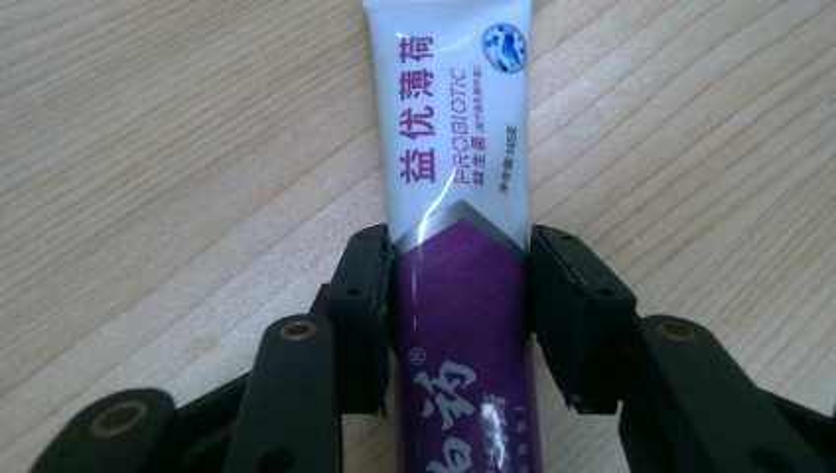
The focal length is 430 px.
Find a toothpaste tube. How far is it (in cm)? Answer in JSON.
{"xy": [448, 44], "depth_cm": 9.2}
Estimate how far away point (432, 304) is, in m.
0.084
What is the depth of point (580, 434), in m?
0.110
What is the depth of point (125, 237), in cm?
11.3
